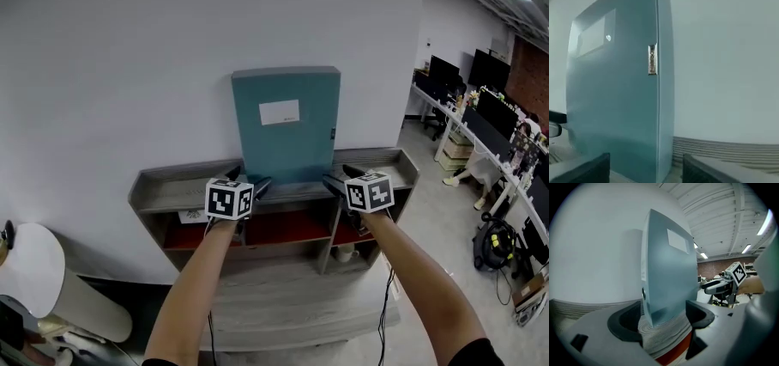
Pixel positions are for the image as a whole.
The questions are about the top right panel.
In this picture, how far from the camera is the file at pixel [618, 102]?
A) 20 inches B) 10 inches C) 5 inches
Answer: C
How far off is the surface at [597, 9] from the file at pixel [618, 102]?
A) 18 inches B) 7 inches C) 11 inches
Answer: B
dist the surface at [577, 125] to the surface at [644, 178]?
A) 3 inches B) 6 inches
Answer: B
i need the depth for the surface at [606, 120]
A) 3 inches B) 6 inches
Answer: B
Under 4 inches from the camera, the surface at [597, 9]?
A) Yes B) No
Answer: B
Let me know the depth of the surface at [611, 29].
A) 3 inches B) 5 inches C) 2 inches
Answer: B
